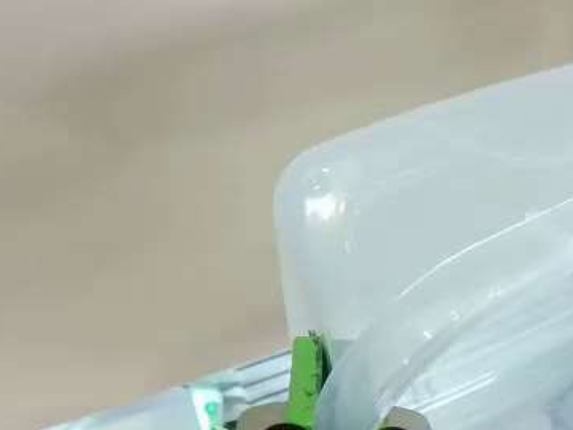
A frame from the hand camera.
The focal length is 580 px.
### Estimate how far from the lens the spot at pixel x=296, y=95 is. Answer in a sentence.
The spot at pixel x=296, y=95 sits 35.9 cm from the camera.

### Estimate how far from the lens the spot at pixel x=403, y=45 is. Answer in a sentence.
The spot at pixel x=403, y=45 sits 36.3 cm from the camera.

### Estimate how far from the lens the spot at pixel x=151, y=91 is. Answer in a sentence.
The spot at pixel x=151, y=91 sits 33.1 cm from the camera.

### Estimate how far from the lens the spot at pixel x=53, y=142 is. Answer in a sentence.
The spot at pixel x=53, y=142 sits 32.6 cm from the camera.

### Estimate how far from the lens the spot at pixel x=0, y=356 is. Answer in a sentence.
The spot at pixel x=0, y=356 sits 37.9 cm from the camera.

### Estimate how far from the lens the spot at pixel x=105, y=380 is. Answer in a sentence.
The spot at pixel x=105, y=380 sits 41.6 cm from the camera.

